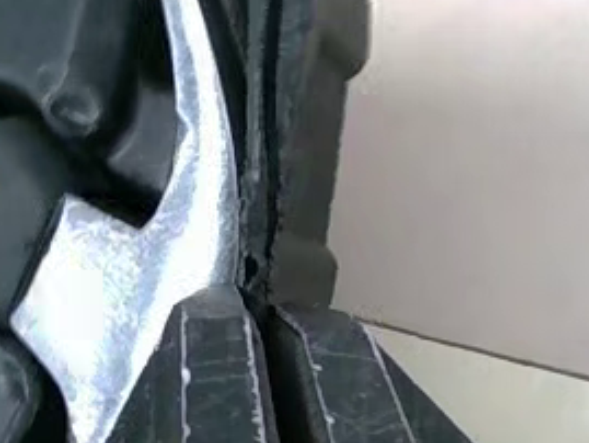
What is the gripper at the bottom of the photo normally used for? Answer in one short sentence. It is used for grasping and holding objects.
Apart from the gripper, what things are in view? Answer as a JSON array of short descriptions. ["shiny silver metal piece", "black molded plastic object", "pale flat surface"]
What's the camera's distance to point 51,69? 12.3 centimetres
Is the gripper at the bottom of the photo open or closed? Closed or nearly closed
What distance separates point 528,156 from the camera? 20.5 centimetres
